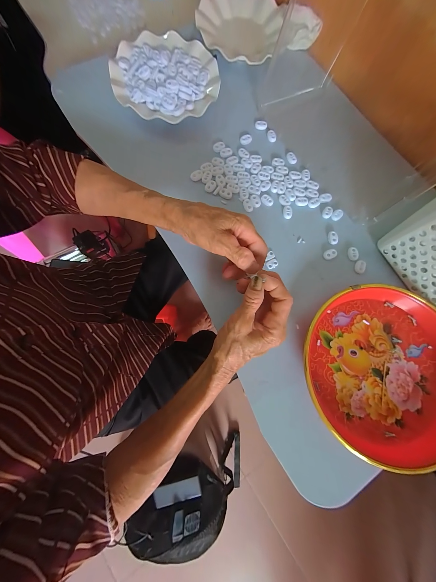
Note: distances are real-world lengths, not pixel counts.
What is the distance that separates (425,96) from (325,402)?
1.625ft

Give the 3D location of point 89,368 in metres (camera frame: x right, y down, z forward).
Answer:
(-0.183, 0.110, 0.281)

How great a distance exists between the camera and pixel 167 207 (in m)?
0.225

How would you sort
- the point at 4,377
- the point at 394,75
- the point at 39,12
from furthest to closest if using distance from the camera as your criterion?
the point at 39,12 → the point at 394,75 → the point at 4,377

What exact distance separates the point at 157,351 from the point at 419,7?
67.2 centimetres

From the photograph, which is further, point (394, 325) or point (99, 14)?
point (99, 14)

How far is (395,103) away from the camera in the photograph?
35.7 centimetres

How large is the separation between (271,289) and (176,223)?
0.132 m

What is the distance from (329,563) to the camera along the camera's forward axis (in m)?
0.905

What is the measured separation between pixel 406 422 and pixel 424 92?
0.497 meters

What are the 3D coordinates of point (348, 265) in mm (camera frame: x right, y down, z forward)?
(208, -41, 314)

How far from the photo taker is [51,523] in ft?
0.594

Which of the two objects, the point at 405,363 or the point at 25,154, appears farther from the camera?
the point at 405,363

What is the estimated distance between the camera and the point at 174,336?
0.484 m

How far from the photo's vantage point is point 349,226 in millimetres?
326

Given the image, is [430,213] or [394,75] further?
[394,75]

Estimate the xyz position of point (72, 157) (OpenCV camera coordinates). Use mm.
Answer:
(-191, -175, 258)

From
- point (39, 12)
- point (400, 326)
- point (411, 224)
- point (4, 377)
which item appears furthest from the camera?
point (39, 12)

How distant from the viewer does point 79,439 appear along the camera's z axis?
320mm

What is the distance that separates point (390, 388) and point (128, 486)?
13.81 inches

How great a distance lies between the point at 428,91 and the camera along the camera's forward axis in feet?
1.005

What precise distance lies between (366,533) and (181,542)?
3.368 feet

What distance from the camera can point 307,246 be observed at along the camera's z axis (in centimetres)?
31.9
